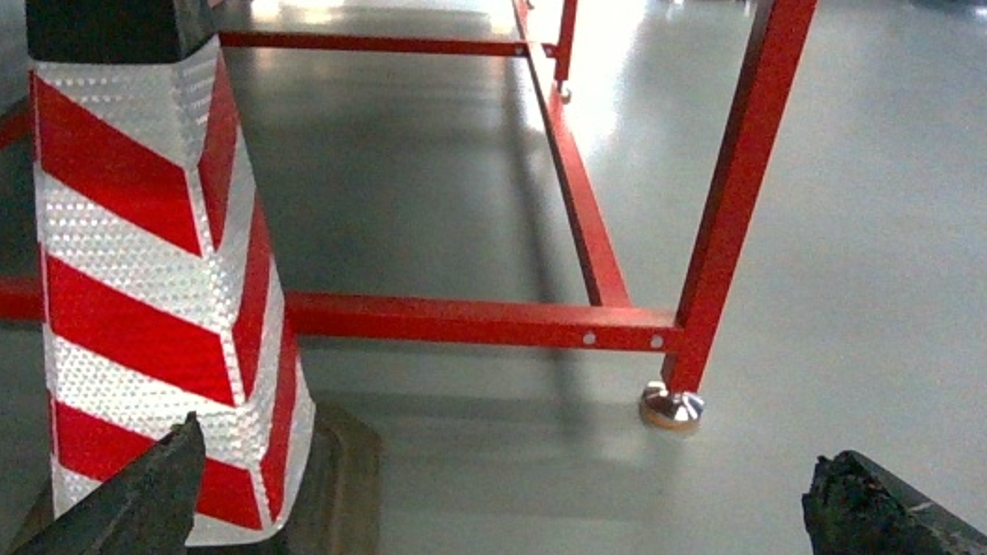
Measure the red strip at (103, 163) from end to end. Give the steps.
Physical size ≈ 12.2 cm
Opposite edges: (36, 121), (195, 222)
Size in pixels = √((195 − 36)² + (222 − 121)²) = 188 px
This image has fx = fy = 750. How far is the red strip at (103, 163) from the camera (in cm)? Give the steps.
Distance from the camera = focal length × physical size / size in pixels = 750 × 12.2 / 188 = 48.7 cm
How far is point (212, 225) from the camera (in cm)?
53.9
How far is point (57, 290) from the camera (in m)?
0.547
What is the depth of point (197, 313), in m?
0.559
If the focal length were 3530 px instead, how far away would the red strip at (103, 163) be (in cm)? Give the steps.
Distance from the camera = focal length × physical size / size in pixels = 3530 × 12.2 / 188 = 229.1 cm
